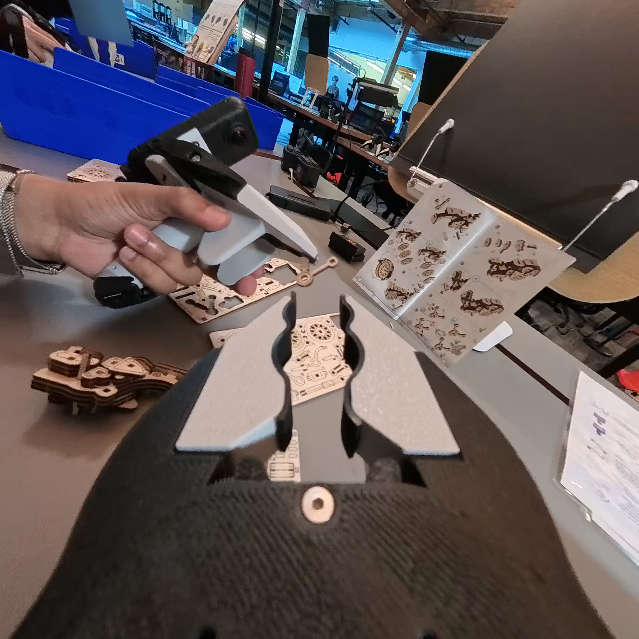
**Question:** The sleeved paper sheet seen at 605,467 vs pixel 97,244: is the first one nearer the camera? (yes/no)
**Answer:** No.

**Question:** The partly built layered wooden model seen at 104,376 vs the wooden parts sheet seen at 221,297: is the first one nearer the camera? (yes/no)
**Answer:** Yes.

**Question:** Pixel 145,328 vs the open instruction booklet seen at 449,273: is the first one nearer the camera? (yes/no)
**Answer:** Yes.

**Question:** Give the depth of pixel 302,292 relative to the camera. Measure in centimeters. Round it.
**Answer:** 34

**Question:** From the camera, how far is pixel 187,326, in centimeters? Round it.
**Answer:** 24

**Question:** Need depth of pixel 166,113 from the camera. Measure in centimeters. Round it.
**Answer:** 38

